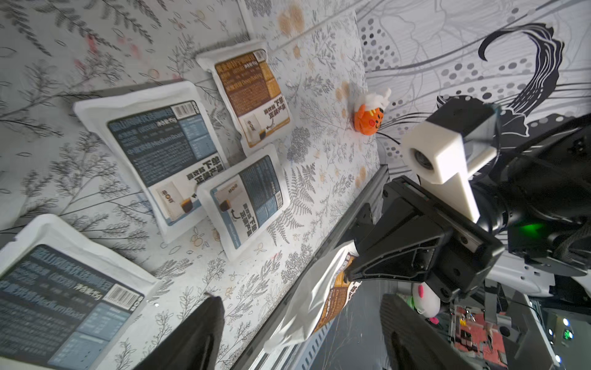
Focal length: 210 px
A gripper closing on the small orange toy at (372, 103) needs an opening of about three inches.
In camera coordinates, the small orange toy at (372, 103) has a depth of nineteen inches.
